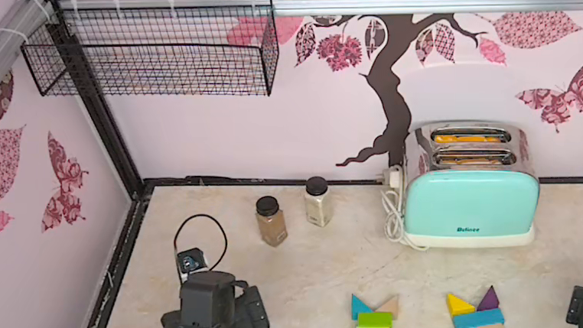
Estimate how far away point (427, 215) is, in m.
1.066
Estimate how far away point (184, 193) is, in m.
1.236
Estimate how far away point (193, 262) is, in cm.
74.9
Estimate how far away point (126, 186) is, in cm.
124.0
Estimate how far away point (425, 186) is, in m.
1.014
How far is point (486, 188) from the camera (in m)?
1.021
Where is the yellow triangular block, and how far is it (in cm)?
(454, 306), 100.8 cm
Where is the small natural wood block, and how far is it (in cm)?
(391, 306), 102.0 cm
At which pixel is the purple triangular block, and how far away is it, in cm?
(489, 302), 101.1 cm
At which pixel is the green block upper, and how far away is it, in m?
(365, 321), 1.016 m
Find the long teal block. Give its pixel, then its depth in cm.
(493, 317), 101.9 cm
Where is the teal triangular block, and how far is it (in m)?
(358, 307), 1.020 m
